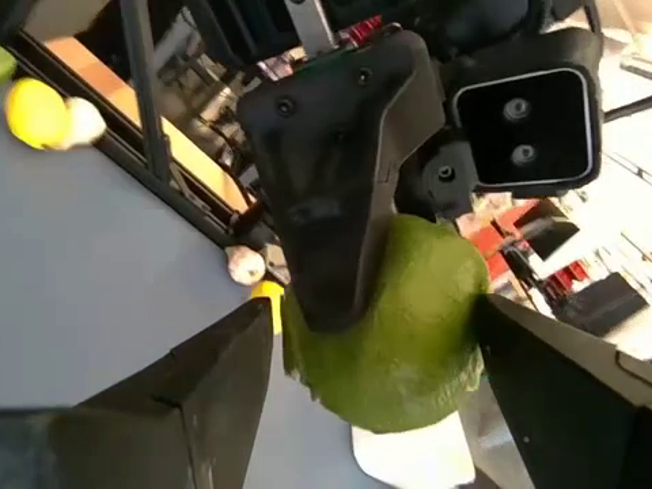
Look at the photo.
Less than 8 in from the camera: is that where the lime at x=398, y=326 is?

Yes.

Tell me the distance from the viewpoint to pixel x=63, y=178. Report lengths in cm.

43.5 cm.

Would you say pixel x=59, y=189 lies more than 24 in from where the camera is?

No.

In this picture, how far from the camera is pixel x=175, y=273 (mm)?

478 mm.

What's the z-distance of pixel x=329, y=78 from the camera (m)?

0.121 m.

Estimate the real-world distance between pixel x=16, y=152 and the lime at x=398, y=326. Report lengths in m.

0.454 m.

